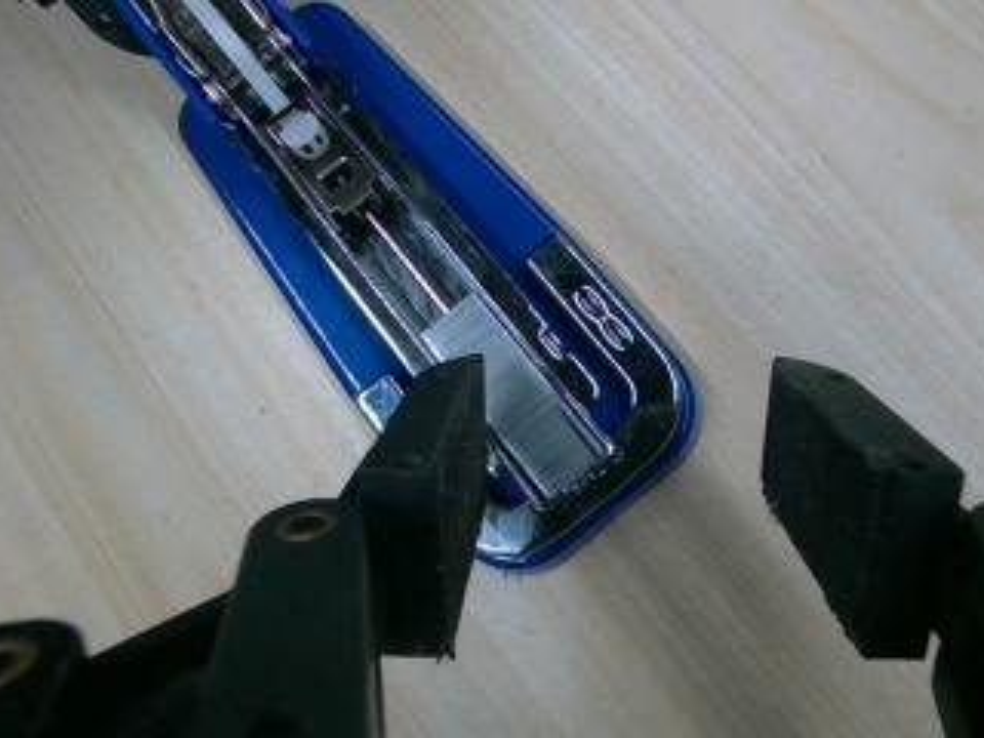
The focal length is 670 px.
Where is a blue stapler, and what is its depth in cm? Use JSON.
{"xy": [425, 265], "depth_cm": 13.1}
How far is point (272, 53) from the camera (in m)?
0.130
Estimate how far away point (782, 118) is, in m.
0.147
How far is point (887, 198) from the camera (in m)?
0.142
